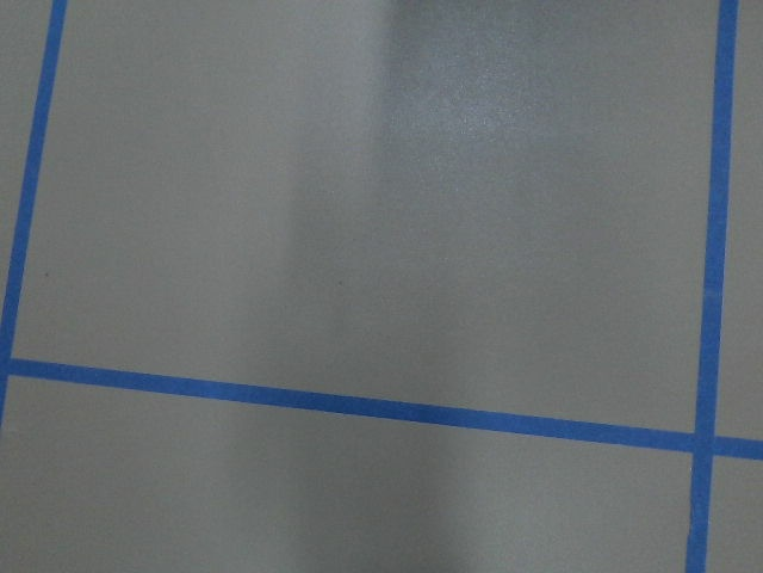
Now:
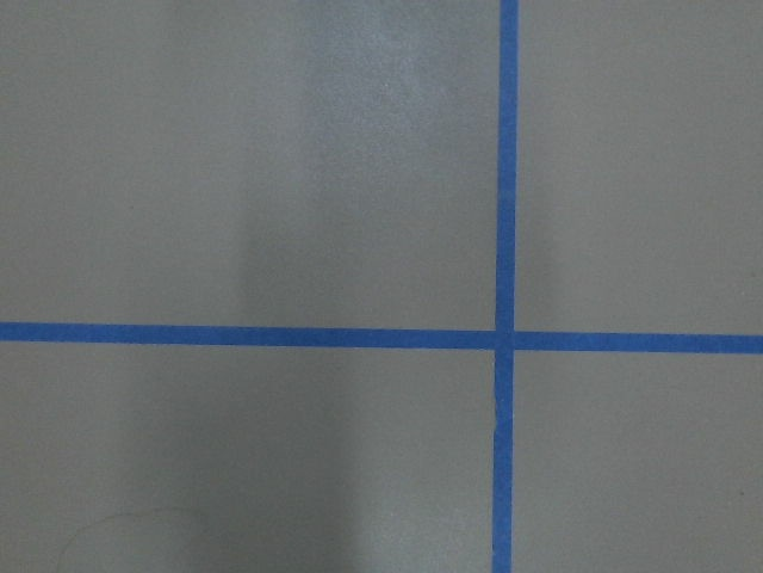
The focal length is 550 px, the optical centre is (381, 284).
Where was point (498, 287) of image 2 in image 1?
[700, 389]
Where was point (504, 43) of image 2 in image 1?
[719, 143]
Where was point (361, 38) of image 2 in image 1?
[572, 132]
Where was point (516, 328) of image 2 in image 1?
[717, 434]
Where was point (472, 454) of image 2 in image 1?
[664, 555]
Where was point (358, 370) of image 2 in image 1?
[551, 460]
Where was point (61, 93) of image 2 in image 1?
[283, 173]
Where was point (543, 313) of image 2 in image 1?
[746, 420]
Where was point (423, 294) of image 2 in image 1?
[622, 390]
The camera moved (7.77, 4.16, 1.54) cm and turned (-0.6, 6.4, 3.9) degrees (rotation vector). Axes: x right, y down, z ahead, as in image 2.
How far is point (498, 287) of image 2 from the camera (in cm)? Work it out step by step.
In image 1: (700, 389)
Lens distortion: small
Corrected for the turn = (700, 389) rotated by (0.6, -6.4, -3.9) degrees = (628, 359)
Shift in x = 628 − 498 = 130 px
Pixels from centre = 628 − 381 = 247 px
Depth = (focal length × move right − pixels from centre × move ahead) / shift = (550 × 7.77 − 247 × 1.54) / 130 = (4273.5 − 380.38) / 130 = 3893.12 / 130 = 29.9 cm
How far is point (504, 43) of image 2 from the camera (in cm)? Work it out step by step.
In image 1: (719, 143)
Lens distortion: small
Corrected for the turn = (719, 143) rotated by (0.6, -6.4, -3.9) degrees = (631, 126)
Shift in x = 631 − 504 = 127 px
Pixels from centre = 631 − 381 = 250 px
Depth = (focal length × move right − pixels from centre × move ahead) / shift = (550 × 7.77 − 250 × 1.54) / 127 = (4273.5 − 385) / 127 = 3888.5 / 127 = 30.6 cm
